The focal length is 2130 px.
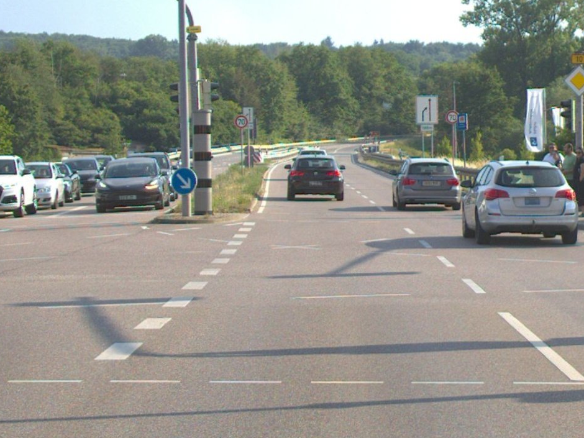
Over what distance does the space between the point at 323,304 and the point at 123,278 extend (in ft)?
16.8

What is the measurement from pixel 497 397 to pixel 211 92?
36.0 metres

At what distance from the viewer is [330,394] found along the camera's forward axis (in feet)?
47.0

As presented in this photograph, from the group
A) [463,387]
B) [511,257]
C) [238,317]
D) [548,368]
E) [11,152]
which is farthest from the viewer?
[11,152]

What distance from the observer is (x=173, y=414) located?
13.1 meters

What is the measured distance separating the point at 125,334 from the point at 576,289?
7889 millimetres

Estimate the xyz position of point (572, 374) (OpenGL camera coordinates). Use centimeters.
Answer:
(202, -111, -1529)

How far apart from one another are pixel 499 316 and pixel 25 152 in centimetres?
3879

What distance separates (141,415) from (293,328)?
6596 millimetres

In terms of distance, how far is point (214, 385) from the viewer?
14702 millimetres

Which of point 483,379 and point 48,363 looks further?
point 48,363

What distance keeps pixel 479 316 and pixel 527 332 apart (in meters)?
1.66

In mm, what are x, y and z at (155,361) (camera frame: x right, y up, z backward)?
(-1039, -1078, -16208)

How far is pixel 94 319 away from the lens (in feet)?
66.7

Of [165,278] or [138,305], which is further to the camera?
[165,278]

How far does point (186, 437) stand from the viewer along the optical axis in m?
11.9

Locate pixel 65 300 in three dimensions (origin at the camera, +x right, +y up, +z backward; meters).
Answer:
(-2.45, -0.88, -23.22)

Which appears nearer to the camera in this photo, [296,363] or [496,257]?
[296,363]

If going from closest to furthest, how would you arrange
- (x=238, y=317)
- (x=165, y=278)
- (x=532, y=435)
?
(x=532, y=435) → (x=238, y=317) → (x=165, y=278)

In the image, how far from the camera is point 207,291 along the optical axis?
2453cm

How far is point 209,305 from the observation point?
73.2 feet

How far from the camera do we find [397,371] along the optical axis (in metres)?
15.6

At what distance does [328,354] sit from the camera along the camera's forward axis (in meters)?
16.9
